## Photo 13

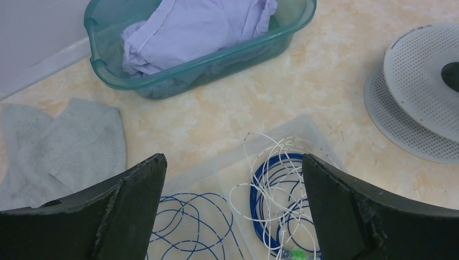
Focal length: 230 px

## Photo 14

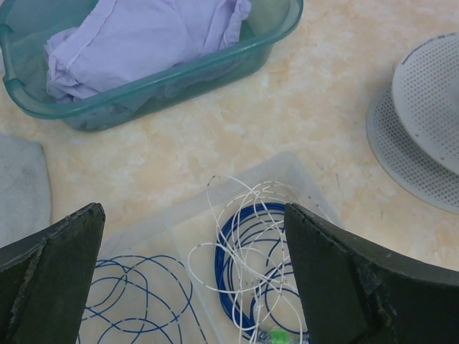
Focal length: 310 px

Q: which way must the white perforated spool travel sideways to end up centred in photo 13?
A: left
